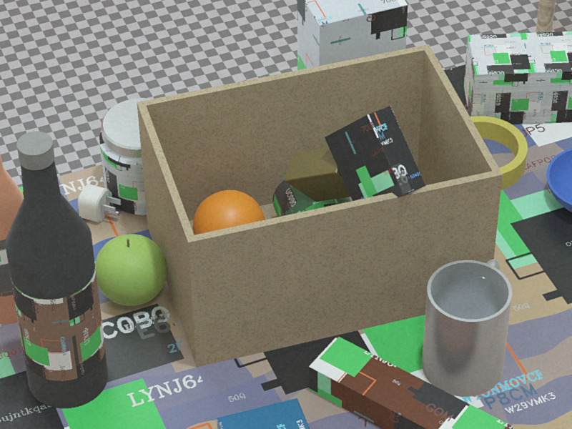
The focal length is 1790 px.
From the lens, the box near (375,156) is about 1.64 meters away.
The distance between the lens and the charger near (96,203) is 1.83 meters.
Taking depth into account, the box near (375,156) and the charger near (96,203) are 0.34 meters apart.
Relative to the camera, the bottle near (54,285) sits at a depth of 1.56 meters.
The spot at (182,89) is more remote from the camera than the mug near (465,342) by 1.81 meters.
Out of the spot at (226,75) and the spot at (267,388), the one further from the camera is the spot at (226,75).
